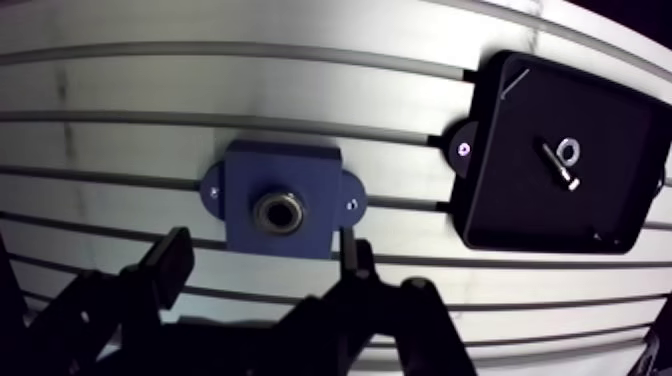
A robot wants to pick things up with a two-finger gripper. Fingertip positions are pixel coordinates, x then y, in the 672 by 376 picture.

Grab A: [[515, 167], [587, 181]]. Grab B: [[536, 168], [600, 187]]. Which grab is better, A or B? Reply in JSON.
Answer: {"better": "A", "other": "slips"}

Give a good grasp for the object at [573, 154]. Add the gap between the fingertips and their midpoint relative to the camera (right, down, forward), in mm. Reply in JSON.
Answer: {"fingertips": [[550, 191], [567, 128]], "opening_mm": 53, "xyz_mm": [178, -30, 262]}

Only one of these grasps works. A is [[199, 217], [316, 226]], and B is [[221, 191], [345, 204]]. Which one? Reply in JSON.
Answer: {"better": "B", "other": "finger_hits_object"}

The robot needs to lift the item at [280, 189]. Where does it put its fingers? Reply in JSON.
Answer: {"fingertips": [[220, 191], [347, 202]]}

